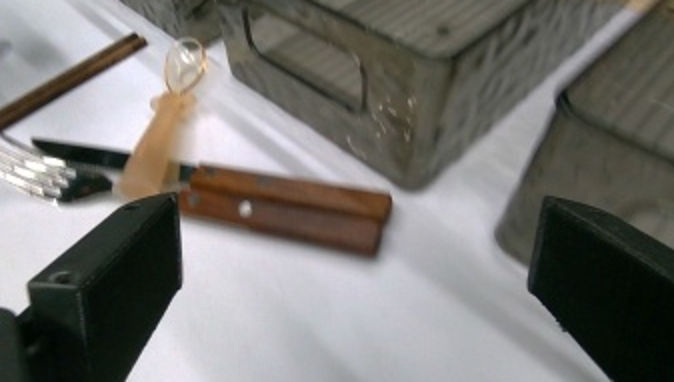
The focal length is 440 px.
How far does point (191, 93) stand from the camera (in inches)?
10.38

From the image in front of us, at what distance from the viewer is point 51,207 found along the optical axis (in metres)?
0.212

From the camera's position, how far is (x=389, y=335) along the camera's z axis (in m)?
0.170

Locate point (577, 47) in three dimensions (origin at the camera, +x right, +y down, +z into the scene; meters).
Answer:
(0.147, -0.089, 0.273)

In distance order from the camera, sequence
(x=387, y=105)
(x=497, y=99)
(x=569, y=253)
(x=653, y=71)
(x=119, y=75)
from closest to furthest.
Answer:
1. (x=569, y=253)
2. (x=387, y=105)
3. (x=497, y=99)
4. (x=653, y=71)
5. (x=119, y=75)

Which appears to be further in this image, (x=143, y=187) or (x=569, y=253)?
(x=143, y=187)

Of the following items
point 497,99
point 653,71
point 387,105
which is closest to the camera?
point 387,105

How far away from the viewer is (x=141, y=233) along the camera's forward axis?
0.076m

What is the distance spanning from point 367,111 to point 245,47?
0.294ft

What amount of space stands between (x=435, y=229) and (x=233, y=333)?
0.098m

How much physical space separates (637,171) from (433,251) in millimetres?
84

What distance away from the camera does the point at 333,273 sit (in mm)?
186

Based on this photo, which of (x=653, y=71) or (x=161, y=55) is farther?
(x=161, y=55)

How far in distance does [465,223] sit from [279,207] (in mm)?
85

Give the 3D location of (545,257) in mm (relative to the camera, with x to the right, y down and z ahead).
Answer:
(44, 14, 95)

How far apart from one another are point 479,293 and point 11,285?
0.663ft

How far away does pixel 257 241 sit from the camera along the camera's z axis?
7.74 inches

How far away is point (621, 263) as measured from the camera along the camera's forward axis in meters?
0.075

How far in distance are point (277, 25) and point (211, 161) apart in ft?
0.255

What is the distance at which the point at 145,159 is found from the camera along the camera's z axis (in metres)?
0.201

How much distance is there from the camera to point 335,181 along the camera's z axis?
216mm

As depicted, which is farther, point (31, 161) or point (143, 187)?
point (31, 161)

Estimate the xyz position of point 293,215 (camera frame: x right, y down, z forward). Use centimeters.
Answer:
(-2.0, 1.1, 19.4)
